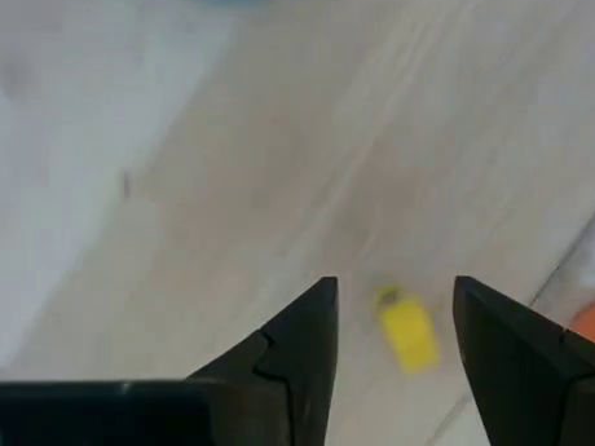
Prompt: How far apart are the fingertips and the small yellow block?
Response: about 7.6 cm

